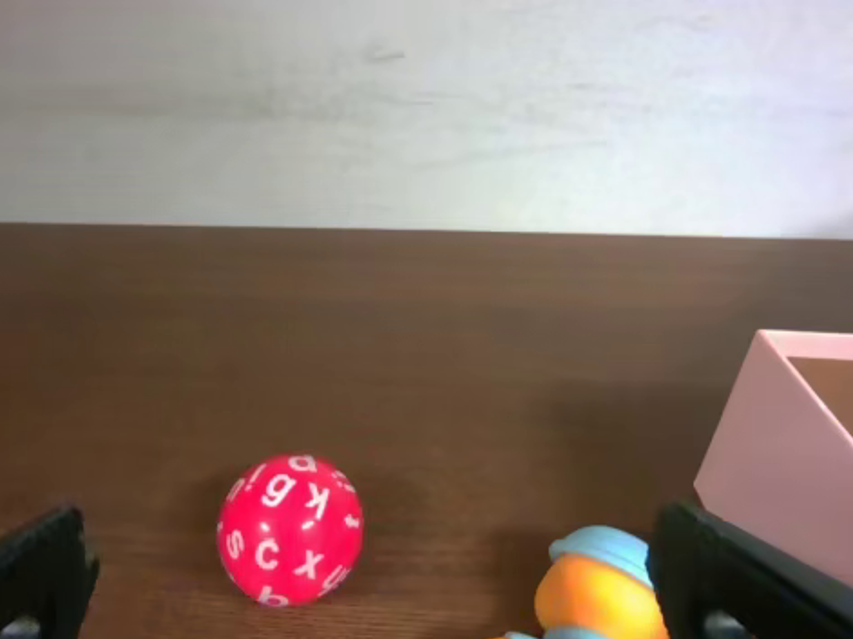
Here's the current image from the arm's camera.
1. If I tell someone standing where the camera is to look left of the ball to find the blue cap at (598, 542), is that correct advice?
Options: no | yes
no
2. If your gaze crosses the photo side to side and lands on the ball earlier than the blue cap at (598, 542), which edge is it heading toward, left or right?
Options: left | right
right
